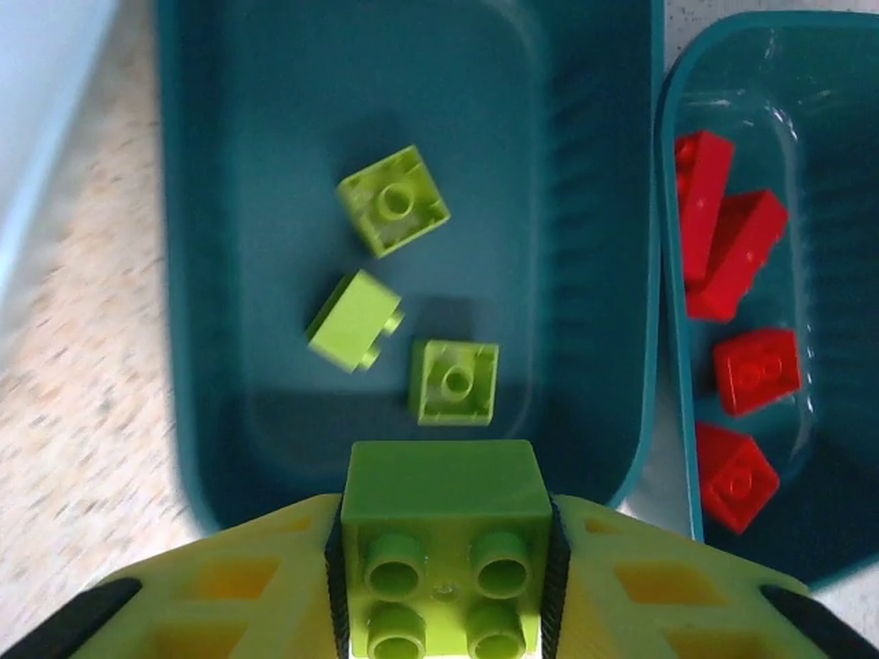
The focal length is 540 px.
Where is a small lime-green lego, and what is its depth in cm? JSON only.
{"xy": [392, 199], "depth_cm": 20.9}
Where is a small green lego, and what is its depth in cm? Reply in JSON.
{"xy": [453, 383], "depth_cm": 22.0}
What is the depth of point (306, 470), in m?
0.223
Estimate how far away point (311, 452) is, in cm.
22.4
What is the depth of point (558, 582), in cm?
7.5
